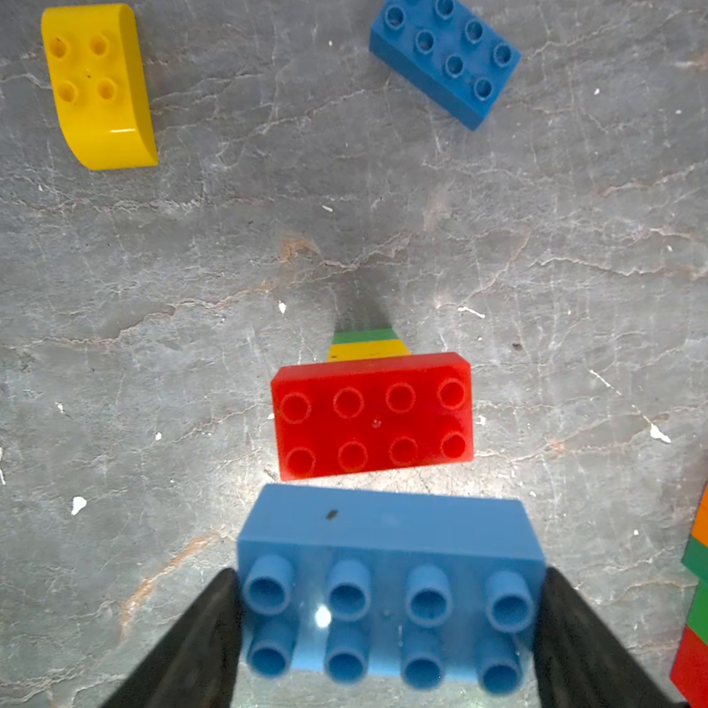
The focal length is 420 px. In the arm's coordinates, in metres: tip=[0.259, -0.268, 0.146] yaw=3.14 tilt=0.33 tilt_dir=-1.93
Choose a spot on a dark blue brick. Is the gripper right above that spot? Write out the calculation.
Dark blue brick: pixel (444, 42)
Going straight down, the gripper lands at: (388, 583)
Error right in the image ~ 0.042 m
Error up in the image ~ 0.161 m
Image right, in the arm's axes = (cos(yaw), sin(yaw)) = (cos(3.14), sin(3.14)) = (-1.000, 0.002)
Image up, in the arm's axes = (-sin(yaw), cos(yaw)) = (-0.002, -1.000)
Move = error right * image right + error up * image up = 0.042 * (-1.000, 0.002) + 0.161 * (-0.002, -1.000) = (-0.042, -0.161) m
Target = tip + move = (0.259, -0.268) + (-0.042, -0.161) = (0.217, -0.429) m
Distance to move = sqrt((-0.042)**2 + (-0.161)**2) = 0.166 m
Lined up (within 0.02 m)? 0.166 >= 0.02, so no
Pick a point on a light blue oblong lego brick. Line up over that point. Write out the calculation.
Light blue oblong lego brick: pixel (389, 589)
Going straight down, the gripper lands at: (388, 583)
Error right in the image ~ 0.000 m
Error up in the image ~ 0.006 m
Image right, in the arm's axes = (cos(yaw), sin(yaw)) = (cos(3.14), sin(3.14)) = (-1.000, 0.002)
Image up, in the arm's axes = (-sin(yaw), cos(yaw)) = (-0.002, -1.000)
Move = error right * image right + error up * image up = 0.000 * (-1.000, 0.002) + 0.006 * (-0.002, -1.000) = (0.000, -0.006) m
Target = tip + move = (0.259, -0.268) + (0.000, -0.006) = (0.259, -0.274) m
Distance to move = sqrt(0.000**2 + (-0.006)**2) = 0.006 m
Lined up before the move (within 0.02 m)? 0.006 < 0.02, so yes
